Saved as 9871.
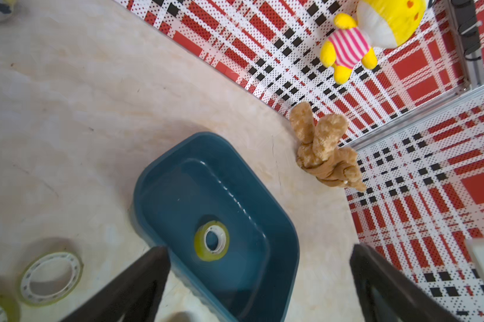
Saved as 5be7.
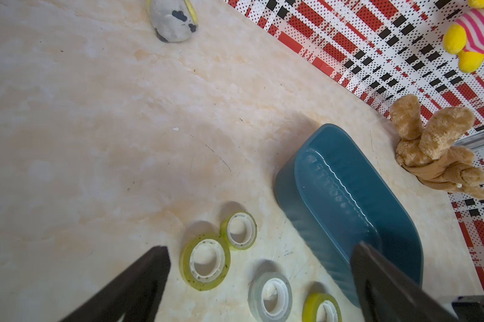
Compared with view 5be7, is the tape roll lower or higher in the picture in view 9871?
Higher.

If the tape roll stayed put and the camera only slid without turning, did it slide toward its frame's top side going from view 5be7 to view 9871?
No.

